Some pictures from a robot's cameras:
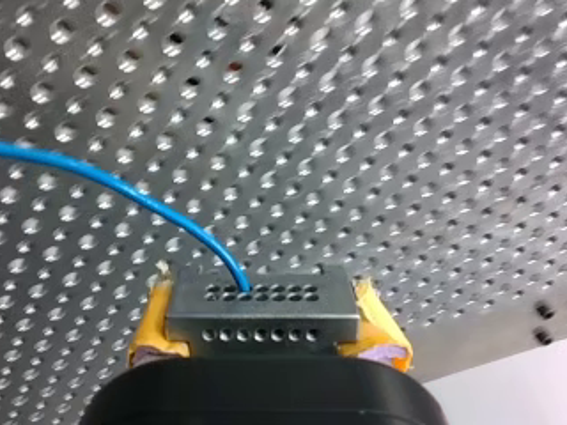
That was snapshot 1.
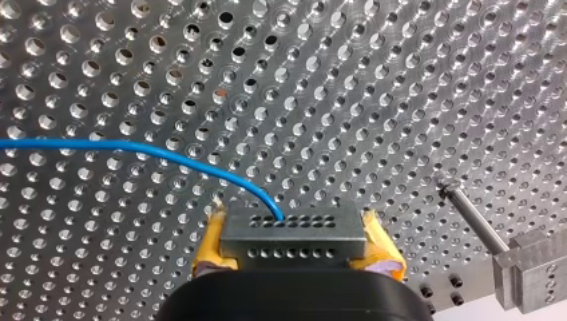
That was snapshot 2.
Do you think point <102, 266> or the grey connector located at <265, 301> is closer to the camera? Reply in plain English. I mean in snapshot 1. The grey connector located at <265, 301>, I think.
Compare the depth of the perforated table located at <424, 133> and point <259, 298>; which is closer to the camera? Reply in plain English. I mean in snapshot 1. Point <259, 298> is closest.
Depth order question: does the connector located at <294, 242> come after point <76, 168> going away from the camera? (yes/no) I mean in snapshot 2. No
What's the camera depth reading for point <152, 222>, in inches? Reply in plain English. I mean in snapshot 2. It's 11.5in away.
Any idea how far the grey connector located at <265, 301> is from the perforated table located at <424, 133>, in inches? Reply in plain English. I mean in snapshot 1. About 7.3in.
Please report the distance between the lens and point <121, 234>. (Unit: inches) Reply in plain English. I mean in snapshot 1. Point <121, 234> sits about 10.9in away.
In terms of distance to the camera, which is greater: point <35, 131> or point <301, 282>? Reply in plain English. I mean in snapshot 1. Probably point <35, 131>.
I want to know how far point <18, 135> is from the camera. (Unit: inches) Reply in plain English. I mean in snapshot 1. It's about 9.3in away.
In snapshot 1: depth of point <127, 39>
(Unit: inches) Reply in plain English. Roughly 8.7in.
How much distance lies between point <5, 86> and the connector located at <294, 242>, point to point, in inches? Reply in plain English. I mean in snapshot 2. ~8.1in
